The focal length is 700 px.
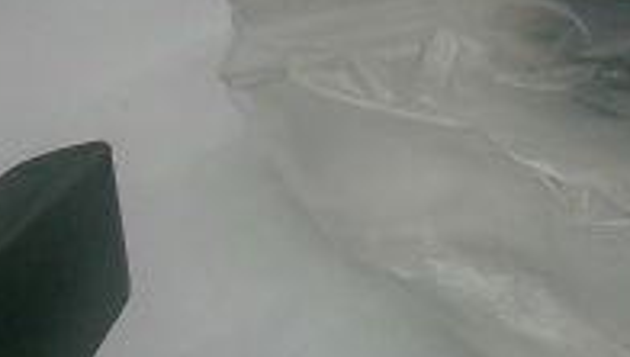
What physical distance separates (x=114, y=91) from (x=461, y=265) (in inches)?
6.72

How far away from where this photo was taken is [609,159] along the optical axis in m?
0.15

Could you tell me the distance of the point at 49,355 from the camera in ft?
0.28

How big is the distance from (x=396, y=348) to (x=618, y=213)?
7.1 centimetres

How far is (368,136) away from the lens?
165mm

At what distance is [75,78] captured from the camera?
0.934ft

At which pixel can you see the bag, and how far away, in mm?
(589, 127), 149 mm

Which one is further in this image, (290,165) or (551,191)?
(290,165)

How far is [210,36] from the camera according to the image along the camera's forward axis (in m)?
0.30

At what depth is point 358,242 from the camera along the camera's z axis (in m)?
0.18

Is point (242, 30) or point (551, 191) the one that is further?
point (242, 30)

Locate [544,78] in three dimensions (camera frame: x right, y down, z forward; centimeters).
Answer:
(5.1, -2.2, 15.2)

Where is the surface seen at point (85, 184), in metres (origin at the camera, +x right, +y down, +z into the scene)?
(-0.030, 0.001, 0.094)

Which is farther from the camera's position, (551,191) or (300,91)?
(300,91)

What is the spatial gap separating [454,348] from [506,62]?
2.83 inches

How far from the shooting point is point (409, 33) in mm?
164

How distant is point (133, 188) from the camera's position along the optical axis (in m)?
0.23

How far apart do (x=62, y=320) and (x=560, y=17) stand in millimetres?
114
